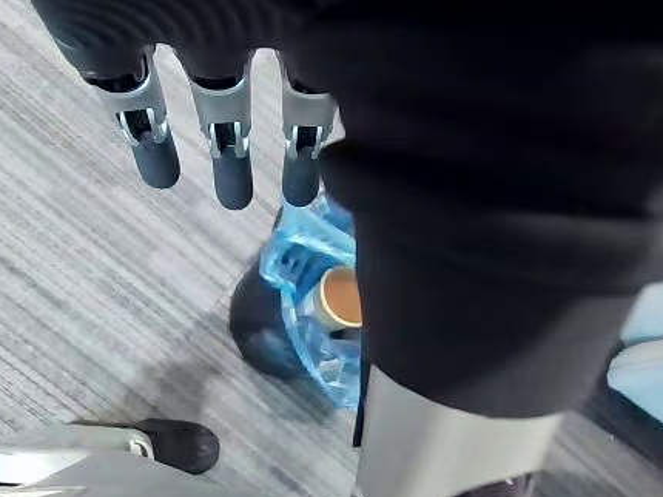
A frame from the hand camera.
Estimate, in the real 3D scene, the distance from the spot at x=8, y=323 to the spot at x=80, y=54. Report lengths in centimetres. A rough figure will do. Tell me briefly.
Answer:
Measured in 3D, the distance from the spot at x=8, y=323 to the spot at x=80, y=54 is 52 cm.
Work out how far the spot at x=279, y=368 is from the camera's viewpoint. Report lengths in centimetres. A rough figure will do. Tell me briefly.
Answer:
The distance between the lens and the spot at x=279, y=368 is 60 cm.
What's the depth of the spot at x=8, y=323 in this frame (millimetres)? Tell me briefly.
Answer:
In this image, the depth of the spot at x=8, y=323 is roughly 520 mm.
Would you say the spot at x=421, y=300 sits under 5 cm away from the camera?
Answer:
No
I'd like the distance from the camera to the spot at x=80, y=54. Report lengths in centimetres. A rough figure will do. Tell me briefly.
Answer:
The spot at x=80, y=54 has a depth from the camera of 11 cm.
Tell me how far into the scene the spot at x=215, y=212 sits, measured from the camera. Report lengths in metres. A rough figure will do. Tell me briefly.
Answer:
The camera sees the spot at x=215, y=212 at a depth of 0.63 m.
